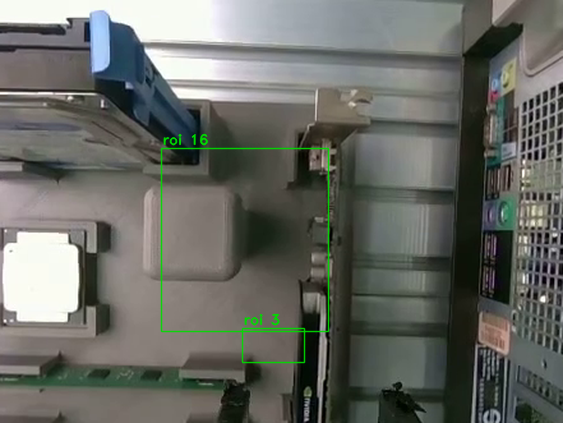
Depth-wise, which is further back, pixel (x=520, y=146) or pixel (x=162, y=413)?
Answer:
pixel (x=162, y=413)
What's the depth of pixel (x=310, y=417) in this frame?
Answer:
about 8.4 in
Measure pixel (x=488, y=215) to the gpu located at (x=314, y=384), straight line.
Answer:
about 5.4 in
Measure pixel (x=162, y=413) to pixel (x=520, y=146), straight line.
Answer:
about 9.5 in
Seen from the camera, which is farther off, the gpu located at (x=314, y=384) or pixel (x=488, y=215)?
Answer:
pixel (x=488, y=215)
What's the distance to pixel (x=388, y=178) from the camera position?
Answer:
about 11.8 in
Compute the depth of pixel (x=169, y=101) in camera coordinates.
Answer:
about 8.1 in
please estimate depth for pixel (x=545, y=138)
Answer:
about 8.7 in
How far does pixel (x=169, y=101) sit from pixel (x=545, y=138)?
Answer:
about 6.4 in
